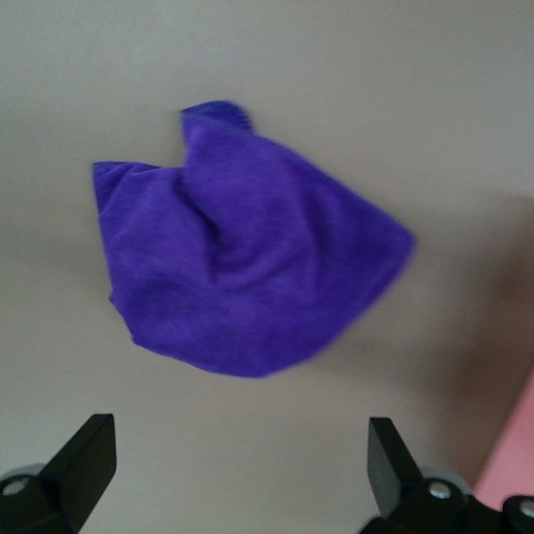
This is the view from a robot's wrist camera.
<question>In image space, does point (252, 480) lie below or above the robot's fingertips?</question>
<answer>Below.</answer>
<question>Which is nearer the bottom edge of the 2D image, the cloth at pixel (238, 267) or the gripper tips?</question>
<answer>The gripper tips.</answer>
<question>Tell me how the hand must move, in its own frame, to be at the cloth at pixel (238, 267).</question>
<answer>Left by 0.012 m; up by 0.046 m; forward by 0.129 m.</answer>
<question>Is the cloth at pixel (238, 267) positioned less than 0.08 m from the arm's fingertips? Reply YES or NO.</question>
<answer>NO.</answer>
